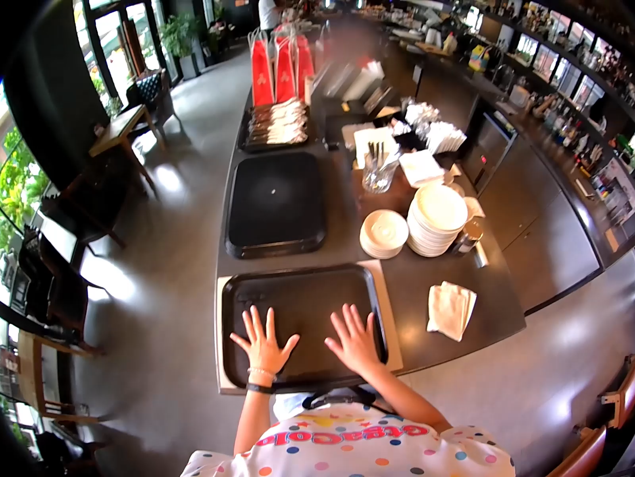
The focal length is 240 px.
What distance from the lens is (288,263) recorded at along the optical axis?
0.644m

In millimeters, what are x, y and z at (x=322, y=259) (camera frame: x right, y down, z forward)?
(12, 57, 652)

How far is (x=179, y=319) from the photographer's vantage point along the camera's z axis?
56.87 inches

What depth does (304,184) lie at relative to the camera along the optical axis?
2.469ft

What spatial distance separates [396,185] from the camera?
636 mm

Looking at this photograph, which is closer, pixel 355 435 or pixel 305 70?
pixel 355 435

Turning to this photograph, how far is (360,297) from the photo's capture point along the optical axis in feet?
1.928

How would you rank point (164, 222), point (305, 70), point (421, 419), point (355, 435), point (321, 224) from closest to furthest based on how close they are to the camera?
point (355, 435)
point (421, 419)
point (321, 224)
point (305, 70)
point (164, 222)

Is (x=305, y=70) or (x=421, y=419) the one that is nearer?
(x=421, y=419)

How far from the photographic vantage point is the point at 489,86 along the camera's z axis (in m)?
1.521

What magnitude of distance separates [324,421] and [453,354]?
0.407 m

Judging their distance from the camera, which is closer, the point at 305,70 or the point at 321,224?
the point at 321,224

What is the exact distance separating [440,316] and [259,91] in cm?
123.0

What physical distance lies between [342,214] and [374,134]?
0.289 metres

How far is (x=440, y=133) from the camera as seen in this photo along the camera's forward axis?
2.035 ft

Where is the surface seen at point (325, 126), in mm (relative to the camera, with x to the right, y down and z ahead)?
(27, -449, 908)

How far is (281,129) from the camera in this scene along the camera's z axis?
37.16 inches

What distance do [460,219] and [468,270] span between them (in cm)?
18.7

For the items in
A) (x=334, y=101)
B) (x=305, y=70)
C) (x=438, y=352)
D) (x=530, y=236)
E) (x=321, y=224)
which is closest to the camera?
(x=438, y=352)

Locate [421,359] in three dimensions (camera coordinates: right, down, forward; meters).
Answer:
(0.250, 0.294, 0.501)

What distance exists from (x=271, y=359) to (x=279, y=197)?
0.455 m

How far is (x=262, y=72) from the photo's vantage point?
3.153ft

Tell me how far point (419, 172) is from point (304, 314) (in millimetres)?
476
